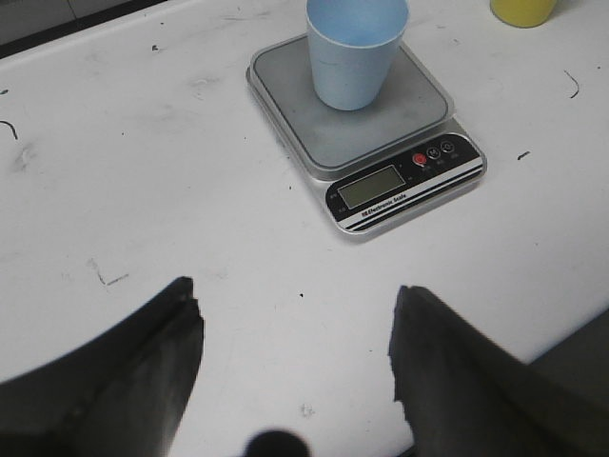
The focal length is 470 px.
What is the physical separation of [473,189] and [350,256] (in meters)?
0.127

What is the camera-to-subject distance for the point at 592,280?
370 mm

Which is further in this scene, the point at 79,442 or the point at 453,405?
the point at 453,405

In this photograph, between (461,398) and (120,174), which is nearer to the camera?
(461,398)

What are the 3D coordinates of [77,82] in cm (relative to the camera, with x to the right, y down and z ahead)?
(-22.2, -12.2, 45.8)

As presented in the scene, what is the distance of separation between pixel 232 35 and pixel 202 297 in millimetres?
283

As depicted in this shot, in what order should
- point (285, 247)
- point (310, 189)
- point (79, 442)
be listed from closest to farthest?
point (79, 442) → point (285, 247) → point (310, 189)

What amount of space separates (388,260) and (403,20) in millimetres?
180

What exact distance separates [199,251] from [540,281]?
27.1 centimetres

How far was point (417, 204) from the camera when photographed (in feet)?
1.244

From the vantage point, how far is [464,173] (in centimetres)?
39.3

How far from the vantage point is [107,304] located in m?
0.355

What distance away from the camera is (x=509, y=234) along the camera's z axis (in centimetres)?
38.8

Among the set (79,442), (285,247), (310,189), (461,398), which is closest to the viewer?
(79,442)

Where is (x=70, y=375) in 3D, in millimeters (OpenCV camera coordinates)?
(-36, 26, 73)

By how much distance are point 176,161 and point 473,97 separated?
0.290 meters

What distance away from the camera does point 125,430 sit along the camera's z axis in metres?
0.078

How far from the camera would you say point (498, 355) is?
83 mm

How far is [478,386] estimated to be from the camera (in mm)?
79

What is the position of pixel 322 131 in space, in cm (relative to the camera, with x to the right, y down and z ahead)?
(1.4, -6.3, 38.9)

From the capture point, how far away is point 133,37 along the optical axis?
488 millimetres

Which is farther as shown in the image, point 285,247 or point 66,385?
point 285,247

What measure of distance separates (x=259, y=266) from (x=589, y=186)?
296 millimetres
